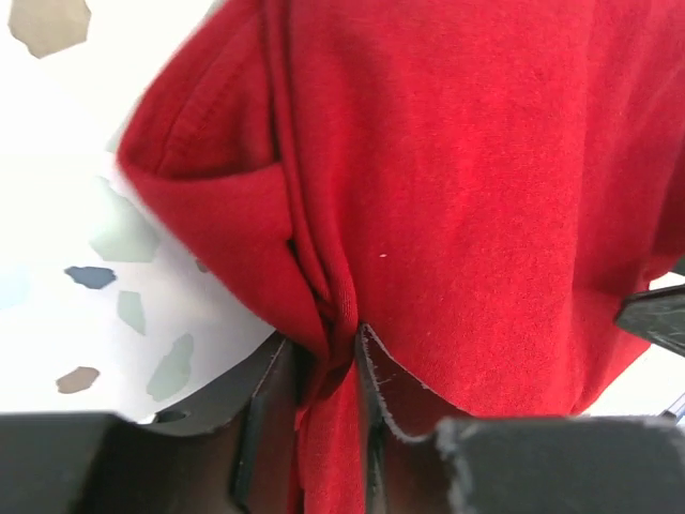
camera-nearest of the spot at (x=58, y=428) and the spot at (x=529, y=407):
spot at (x=58, y=428)
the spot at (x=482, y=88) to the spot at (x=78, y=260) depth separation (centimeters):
2.2
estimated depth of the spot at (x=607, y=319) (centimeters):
20.5
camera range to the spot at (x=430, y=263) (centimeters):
13.5
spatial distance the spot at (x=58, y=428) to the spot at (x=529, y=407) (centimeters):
20.1
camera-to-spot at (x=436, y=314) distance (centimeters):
14.5
